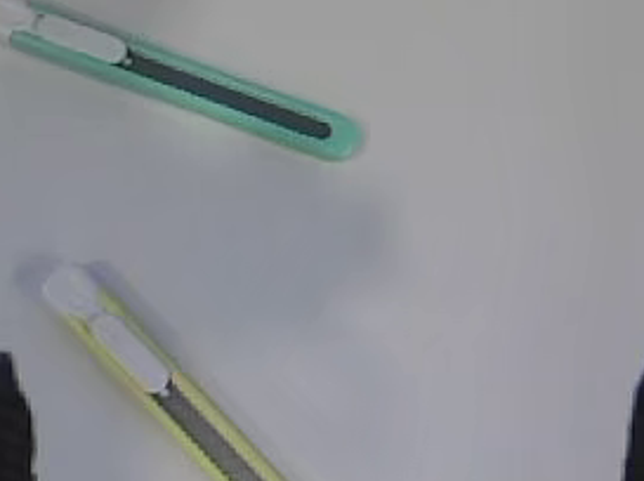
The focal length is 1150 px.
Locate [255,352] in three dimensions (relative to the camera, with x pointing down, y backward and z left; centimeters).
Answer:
(3.4, -36.1, 2.0)

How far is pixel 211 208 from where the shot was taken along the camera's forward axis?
37.0cm

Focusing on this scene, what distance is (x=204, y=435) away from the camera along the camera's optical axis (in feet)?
1.132

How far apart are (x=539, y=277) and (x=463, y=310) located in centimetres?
2.8

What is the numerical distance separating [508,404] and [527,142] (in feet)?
0.286

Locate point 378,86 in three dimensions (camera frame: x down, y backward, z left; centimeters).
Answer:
(-5.2, -38.6, -1.9)

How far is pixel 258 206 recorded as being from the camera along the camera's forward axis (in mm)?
372

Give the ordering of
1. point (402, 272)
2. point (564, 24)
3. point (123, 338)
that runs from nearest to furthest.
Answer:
point (123, 338) < point (402, 272) < point (564, 24)

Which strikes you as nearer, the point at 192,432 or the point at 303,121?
the point at 192,432

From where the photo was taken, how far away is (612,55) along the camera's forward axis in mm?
398

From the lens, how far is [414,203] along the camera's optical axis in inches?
14.86

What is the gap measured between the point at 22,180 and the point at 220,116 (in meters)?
0.065

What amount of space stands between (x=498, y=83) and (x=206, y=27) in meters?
0.101

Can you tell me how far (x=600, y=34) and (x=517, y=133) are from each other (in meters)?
0.049

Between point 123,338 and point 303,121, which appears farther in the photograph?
point 303,121

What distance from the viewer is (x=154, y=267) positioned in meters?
0.364

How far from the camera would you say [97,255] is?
36.3 cm

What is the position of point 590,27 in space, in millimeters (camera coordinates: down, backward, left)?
(-75, -400, -94)

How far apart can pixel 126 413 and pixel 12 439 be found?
0.245 m

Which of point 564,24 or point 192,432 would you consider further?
point 564,24

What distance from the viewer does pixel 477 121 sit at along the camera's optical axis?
38.7 centimetres

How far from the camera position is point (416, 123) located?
384mm

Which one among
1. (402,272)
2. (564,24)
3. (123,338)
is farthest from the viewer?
(564,24)
